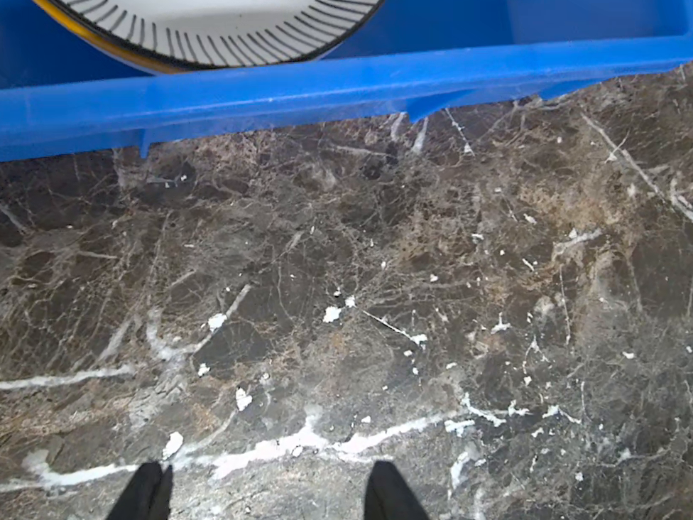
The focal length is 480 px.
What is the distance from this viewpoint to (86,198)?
0.690ft

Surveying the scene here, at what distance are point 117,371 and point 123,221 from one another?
0.067 meters

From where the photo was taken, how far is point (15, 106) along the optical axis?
117mm

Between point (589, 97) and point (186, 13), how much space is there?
0.282 m

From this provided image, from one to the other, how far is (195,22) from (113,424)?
0.177m

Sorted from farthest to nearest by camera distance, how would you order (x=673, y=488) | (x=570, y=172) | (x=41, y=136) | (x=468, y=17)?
(x=673, y=488), (x=570, y=172), (x=468, y=17), (x=41, y=136)

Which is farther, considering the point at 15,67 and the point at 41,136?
the point at 15,67

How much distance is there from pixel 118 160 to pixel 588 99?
0.311 m

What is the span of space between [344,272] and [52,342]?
15.2 cm

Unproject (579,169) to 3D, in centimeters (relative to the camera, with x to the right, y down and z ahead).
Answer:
(15.1, -5.8, 34.8)

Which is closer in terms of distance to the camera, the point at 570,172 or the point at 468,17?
the point at 468,17

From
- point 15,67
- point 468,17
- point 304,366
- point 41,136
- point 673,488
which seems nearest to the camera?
point 41,136

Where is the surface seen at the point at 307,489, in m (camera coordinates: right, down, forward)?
(-0.023, 0.112, 0.260)

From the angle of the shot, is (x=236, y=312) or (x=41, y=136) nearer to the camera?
(x=41, y=136)

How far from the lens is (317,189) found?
10.40 inches

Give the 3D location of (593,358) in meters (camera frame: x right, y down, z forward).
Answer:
(0.156, 0.058, 0.350)

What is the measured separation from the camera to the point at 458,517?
30.1cm

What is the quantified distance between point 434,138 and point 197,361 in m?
0.183

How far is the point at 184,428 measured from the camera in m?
0.232

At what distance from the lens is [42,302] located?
0.202 m

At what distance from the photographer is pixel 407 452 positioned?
0.941 ft

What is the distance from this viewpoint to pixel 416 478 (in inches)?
11.39

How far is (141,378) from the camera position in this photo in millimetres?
222
